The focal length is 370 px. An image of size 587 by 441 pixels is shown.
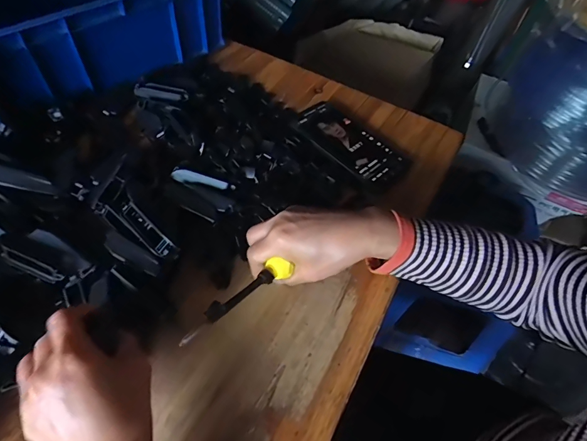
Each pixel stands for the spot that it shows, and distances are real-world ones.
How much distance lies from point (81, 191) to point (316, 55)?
0.936 meters

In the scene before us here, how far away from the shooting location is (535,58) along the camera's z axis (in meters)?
0.808

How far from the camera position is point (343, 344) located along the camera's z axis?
34.6cm

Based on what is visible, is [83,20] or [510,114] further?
[510,114]

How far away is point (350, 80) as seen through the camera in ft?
3.680

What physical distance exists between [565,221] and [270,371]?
942mm

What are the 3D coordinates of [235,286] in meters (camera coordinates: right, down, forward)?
(-0.058, 0.067, 0.372)

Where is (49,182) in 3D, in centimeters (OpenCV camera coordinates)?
(-25.7, -4.1, 39.1)

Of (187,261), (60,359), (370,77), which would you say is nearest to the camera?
(60,359)

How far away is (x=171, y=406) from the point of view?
313 mm

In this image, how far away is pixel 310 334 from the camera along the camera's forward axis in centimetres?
35.0

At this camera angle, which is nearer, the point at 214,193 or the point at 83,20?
the point at 214,193

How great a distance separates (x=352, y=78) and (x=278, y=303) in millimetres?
932

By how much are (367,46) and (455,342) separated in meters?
0.826

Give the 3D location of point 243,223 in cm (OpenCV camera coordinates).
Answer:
(-5.4, 0.2, 40.0)

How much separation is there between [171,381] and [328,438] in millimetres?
141

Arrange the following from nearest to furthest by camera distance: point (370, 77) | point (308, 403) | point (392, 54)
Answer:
point (308, 403) < point (392, 54) < point (370, 77)

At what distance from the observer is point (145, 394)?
26.1 cm

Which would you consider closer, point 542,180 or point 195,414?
point 195,414

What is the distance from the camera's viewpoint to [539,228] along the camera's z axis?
3.175ft

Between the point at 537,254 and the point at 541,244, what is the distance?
14 millimetres

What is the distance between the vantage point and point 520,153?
32.88 inches

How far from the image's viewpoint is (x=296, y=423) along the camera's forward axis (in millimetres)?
307
